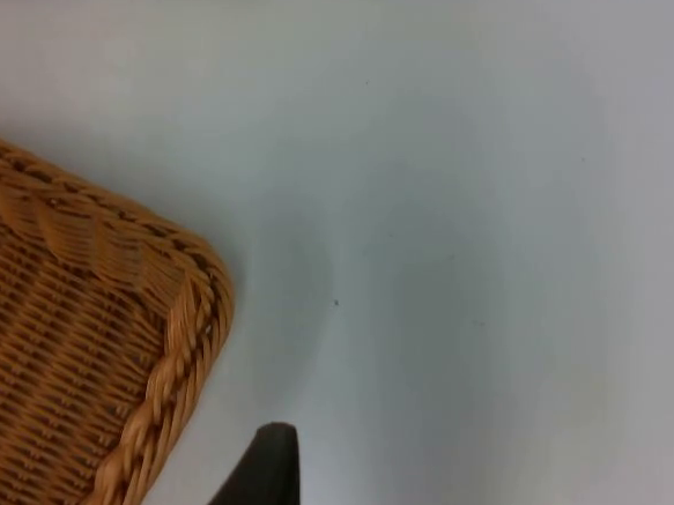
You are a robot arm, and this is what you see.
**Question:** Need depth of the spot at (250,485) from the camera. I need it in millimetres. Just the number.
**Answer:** 92

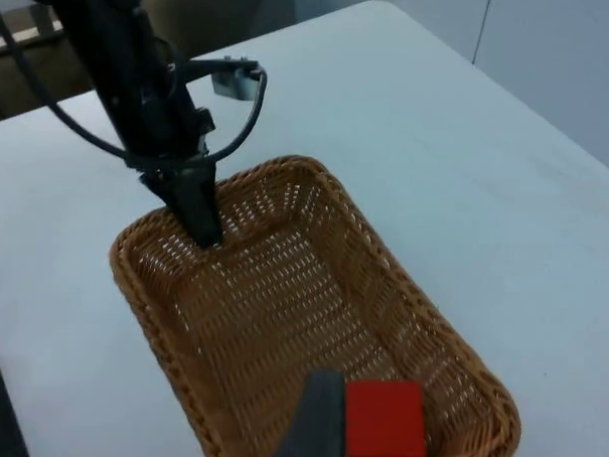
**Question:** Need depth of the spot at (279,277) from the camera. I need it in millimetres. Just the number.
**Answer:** 586

